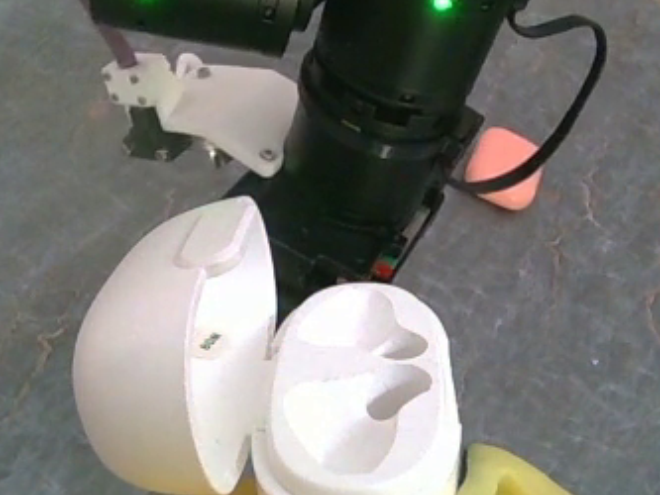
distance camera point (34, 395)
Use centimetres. 32.5 centimetres
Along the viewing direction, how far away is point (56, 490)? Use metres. 0.303 metres
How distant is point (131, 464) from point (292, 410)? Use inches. 0.6 inches
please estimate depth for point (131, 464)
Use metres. 0.070 metres
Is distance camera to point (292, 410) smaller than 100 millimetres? yes
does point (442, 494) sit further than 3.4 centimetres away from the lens yes
